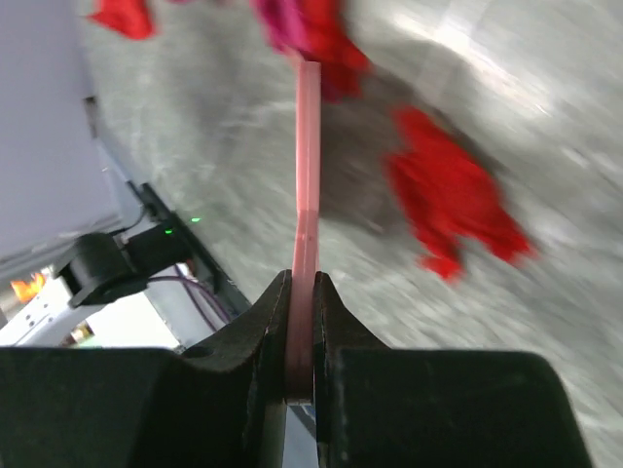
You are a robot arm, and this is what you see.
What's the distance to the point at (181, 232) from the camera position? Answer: It's 53.6 cm away.
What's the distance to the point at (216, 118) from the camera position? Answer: It's 34.0 cm away.
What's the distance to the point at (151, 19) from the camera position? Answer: It's 35.0 cm away.
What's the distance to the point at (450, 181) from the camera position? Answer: It's 18.6 cm away.
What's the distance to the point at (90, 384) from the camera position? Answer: It's 3.1 cm away.
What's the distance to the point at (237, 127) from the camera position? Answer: It's 32.1 cm away.
